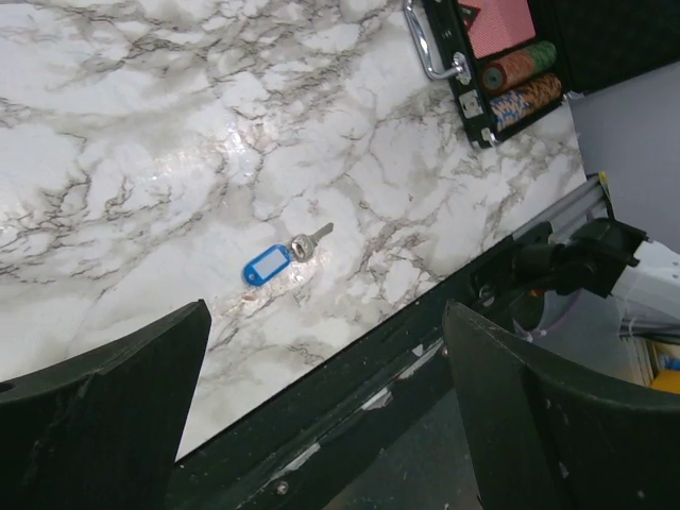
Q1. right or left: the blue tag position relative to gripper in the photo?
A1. Left.

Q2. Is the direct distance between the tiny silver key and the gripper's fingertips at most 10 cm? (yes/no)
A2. No.

